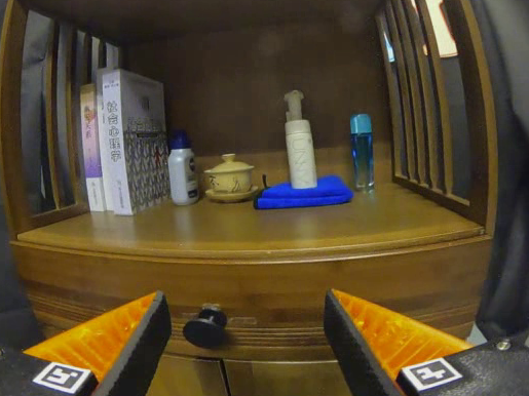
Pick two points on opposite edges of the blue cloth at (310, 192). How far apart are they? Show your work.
Physical size ≈ 13.0 cm
Edge pixels: (257, 199), (348, 188)
Size in pixels = √((348 - 257)² + (199 - 188)²) = 92 px
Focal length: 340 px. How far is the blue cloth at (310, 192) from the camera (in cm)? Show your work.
Distance = focal length × physical size / size in pixels = 340 × 13.0 / 92 = 48.0 cm
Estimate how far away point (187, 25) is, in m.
0.593
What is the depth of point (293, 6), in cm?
53.1
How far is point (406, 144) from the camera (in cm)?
48.9
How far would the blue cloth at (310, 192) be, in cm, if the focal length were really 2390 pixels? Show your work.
Distance = focal length × physical size / size in pixels = 2390 × 13.0 / 92 = 337.7 cm
